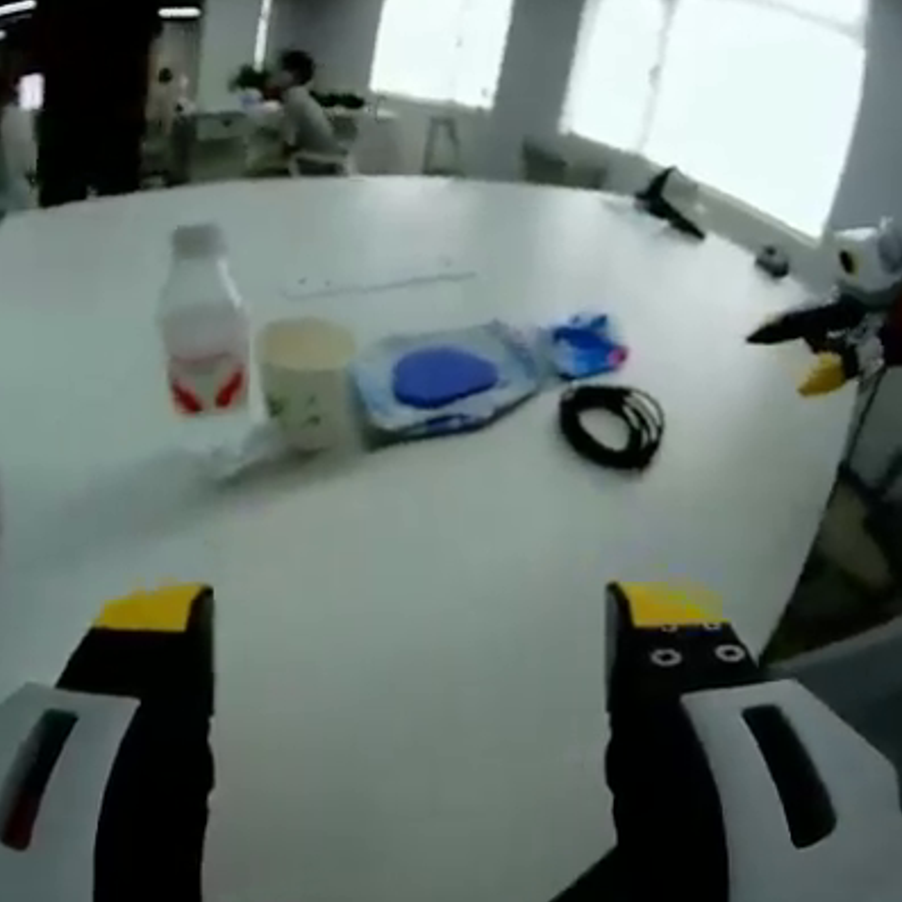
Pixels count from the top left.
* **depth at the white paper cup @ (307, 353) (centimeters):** 32
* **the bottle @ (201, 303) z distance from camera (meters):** 0.24
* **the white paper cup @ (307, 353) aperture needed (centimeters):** 6
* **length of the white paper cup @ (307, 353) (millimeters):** 95
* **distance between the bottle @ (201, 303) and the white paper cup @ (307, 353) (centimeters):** 9
